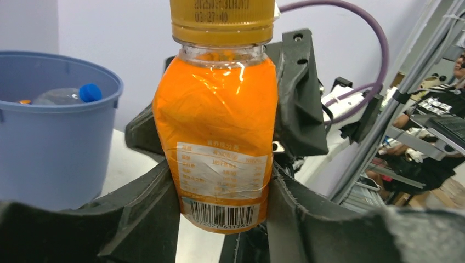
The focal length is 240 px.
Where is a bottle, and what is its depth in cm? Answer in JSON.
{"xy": [215, 103], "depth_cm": 8.7}
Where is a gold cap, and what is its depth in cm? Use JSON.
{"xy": [230, 23], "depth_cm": 8.0}
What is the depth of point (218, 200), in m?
0.110
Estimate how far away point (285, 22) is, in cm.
69.2
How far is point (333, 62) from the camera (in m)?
0.721
